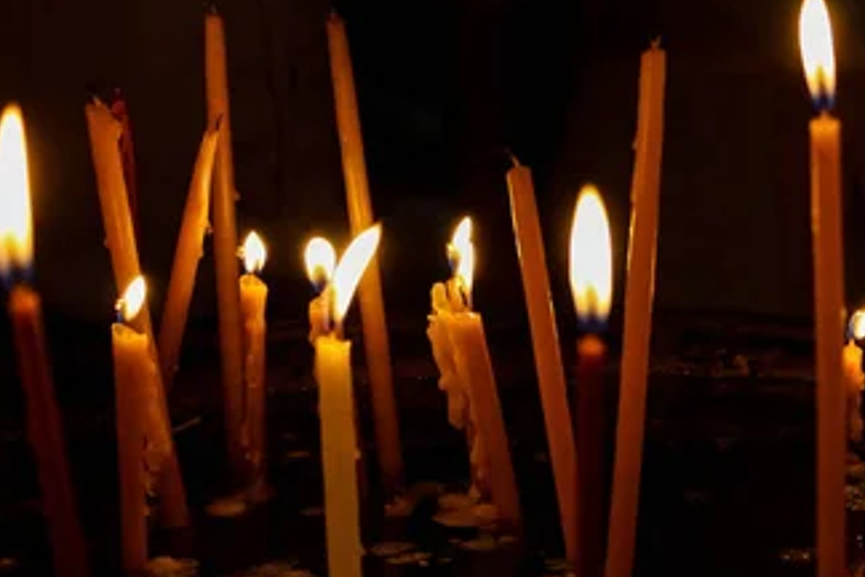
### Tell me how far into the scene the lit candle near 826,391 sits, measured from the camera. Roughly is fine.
807 millimeters

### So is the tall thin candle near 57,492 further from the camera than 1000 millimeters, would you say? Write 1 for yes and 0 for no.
0

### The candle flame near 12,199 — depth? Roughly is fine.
748 millimeters

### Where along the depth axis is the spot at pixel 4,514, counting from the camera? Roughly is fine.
1109 millimeters

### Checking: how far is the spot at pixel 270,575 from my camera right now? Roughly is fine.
1041 millimeters

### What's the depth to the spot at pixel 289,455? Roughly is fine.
1183 millimeters

